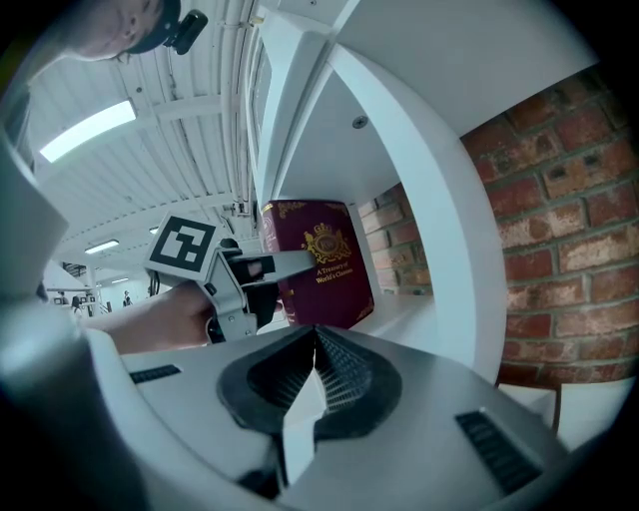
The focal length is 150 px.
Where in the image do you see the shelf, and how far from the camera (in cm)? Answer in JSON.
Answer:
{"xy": [409, 309], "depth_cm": 22.4}

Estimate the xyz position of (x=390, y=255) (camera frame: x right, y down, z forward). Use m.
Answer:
(0.208, 0.004, 0.414)

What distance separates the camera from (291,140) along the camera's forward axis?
130mm

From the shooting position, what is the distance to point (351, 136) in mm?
125

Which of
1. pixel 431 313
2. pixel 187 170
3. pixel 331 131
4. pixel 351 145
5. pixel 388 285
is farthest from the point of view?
pixel 187 170

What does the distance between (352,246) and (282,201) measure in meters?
0.147

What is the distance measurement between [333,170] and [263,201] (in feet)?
0.465

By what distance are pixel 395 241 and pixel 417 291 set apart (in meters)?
0.150

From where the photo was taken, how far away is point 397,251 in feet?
1.278

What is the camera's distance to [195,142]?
1299mm

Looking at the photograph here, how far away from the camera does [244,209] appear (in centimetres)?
272.3

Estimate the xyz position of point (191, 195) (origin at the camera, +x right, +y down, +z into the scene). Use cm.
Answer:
(-232.6, -106.6, 216.4)

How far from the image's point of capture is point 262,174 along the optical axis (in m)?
0.203

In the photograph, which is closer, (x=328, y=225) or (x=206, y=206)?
(x=328, y=225)

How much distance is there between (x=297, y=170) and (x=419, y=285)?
1.267 feet

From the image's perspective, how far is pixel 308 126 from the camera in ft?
0.343

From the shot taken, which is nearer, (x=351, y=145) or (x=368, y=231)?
(x=351, y=145)

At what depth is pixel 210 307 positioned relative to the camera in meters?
0.134
